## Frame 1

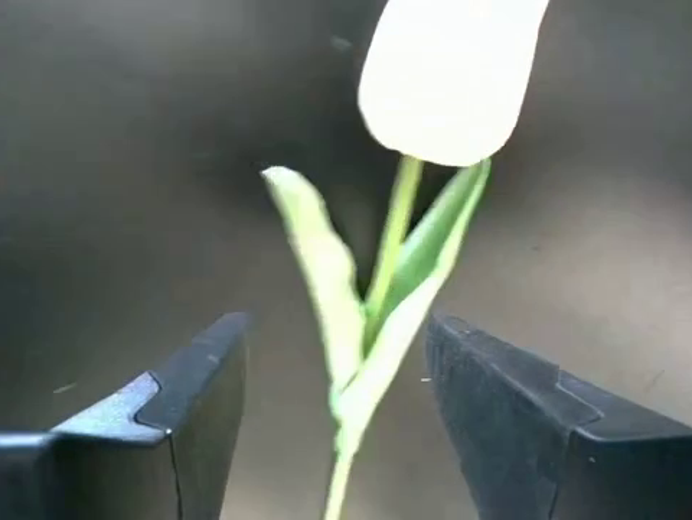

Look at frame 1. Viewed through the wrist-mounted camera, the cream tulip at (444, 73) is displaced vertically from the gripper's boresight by 5.7 cm up.
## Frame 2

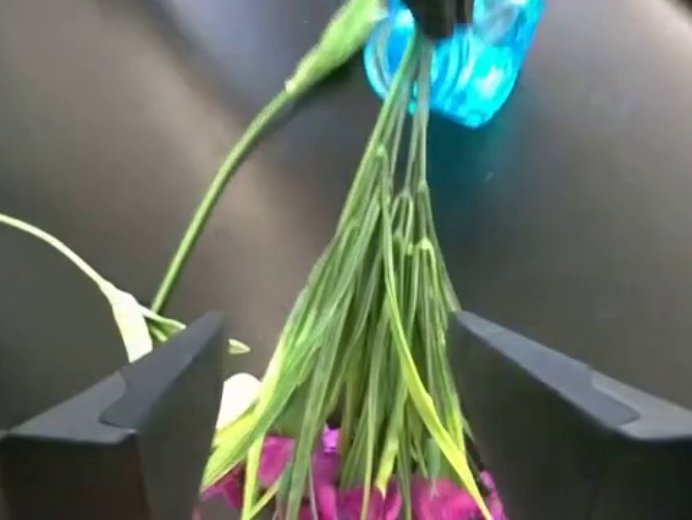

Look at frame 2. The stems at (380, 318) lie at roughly 19.4 cm from the camera.
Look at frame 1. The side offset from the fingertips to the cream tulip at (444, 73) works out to 1.7 cm right.
